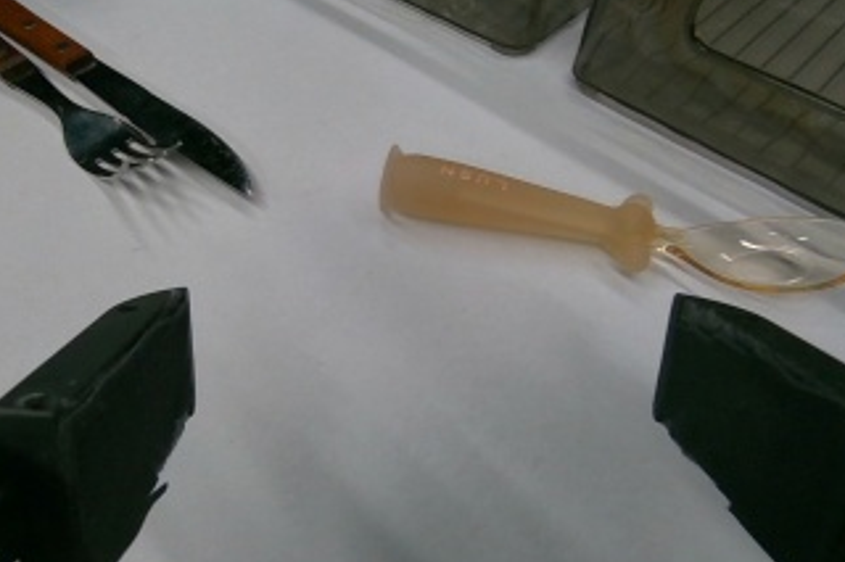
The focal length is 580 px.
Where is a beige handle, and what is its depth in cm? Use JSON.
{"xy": [439, 188], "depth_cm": 17.0}
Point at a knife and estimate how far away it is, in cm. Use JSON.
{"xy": [175, 130], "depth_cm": 19.9}
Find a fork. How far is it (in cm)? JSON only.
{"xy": [109, 146], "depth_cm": 20.0}
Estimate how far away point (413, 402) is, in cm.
14.3
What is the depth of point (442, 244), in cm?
17.2
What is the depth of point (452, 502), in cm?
12.8
